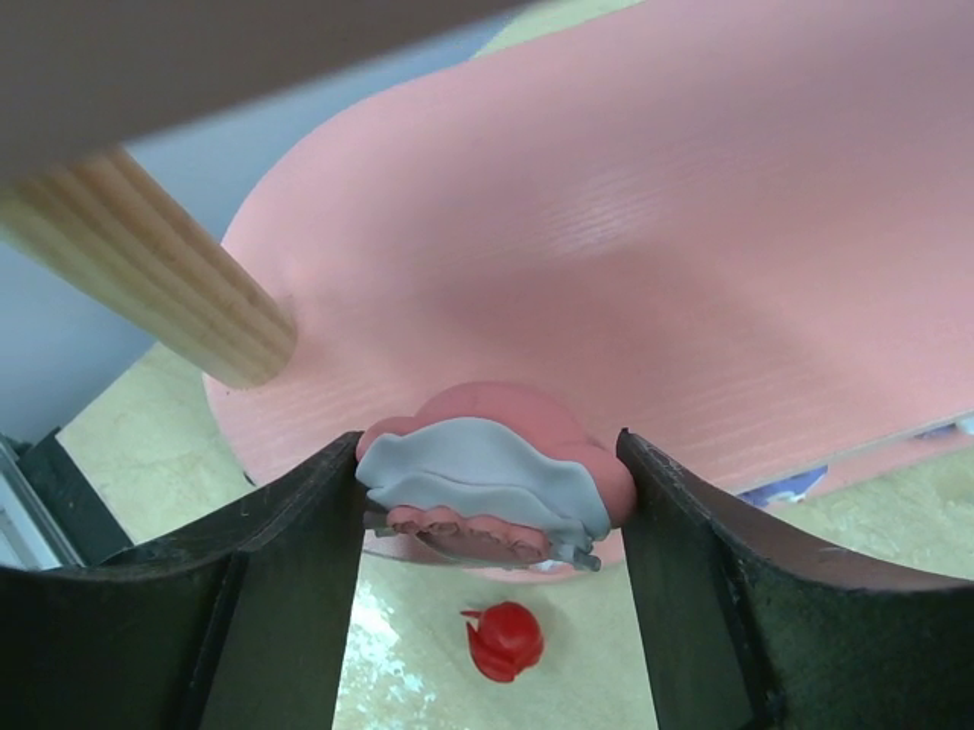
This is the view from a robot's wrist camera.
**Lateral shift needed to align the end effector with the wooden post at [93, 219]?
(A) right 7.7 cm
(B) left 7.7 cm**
B

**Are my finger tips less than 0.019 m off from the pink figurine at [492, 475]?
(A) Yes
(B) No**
B

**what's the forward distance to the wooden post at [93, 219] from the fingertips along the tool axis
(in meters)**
0.015 m

